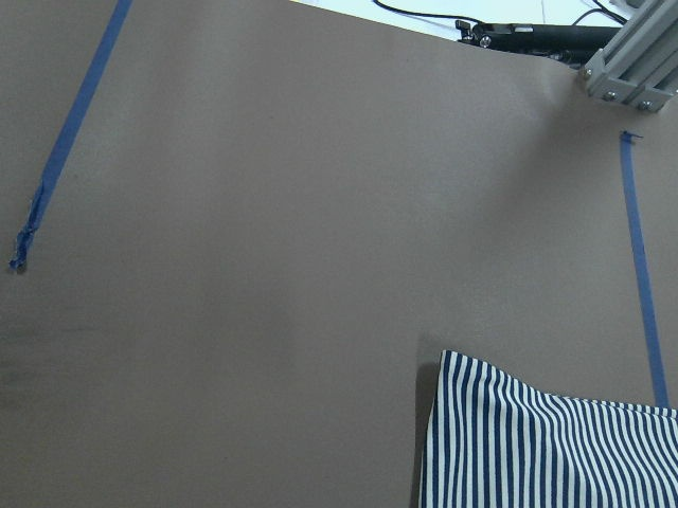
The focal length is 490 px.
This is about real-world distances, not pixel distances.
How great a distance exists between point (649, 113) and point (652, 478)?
0.292 metres

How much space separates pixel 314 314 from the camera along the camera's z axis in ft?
0.966

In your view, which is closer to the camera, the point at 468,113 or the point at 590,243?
the point at 590,243

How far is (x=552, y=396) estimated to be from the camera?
30.1 cm

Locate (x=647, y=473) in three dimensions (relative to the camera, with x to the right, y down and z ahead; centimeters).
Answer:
(18.0, 12.7, 28.6)

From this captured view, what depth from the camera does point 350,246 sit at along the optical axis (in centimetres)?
31.6

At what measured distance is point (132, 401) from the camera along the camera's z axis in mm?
258

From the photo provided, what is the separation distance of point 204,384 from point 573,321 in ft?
0.774

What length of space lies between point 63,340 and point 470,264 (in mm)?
247

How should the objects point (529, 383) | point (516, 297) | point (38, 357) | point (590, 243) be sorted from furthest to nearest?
point (590, 243) → point (516, 297) → point (529, 383) → point (38, 357)

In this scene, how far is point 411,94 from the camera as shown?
0.376 m

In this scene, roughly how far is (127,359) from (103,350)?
0.014 metres

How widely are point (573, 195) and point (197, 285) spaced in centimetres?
27.5

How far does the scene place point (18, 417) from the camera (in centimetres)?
24.5

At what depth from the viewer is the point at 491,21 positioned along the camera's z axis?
0.581 m

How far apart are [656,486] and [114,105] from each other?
0.408 meters

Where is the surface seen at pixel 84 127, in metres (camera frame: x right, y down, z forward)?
(-0.163, -0.083, 0.314)

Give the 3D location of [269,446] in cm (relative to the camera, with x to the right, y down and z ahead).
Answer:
(-3.7, 10.1, 26.2)

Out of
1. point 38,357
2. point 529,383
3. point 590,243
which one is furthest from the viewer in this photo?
point 590,243

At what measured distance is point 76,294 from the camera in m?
0.273

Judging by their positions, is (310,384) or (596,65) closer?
(310,384)

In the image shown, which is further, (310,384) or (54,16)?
(54,16)

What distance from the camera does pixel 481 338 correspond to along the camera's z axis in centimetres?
30.8
